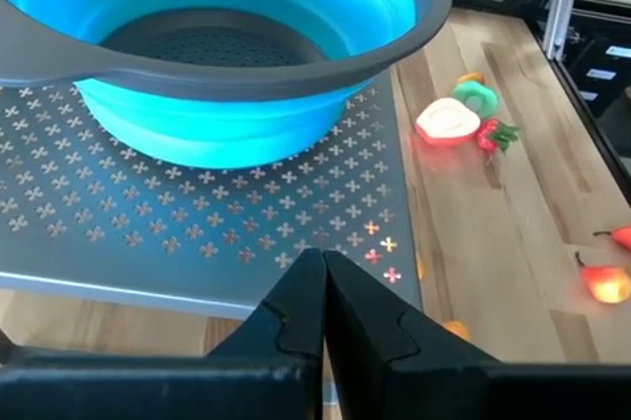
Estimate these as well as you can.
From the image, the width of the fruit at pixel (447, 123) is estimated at 2 inches.
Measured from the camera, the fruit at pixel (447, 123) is 18 inches away.
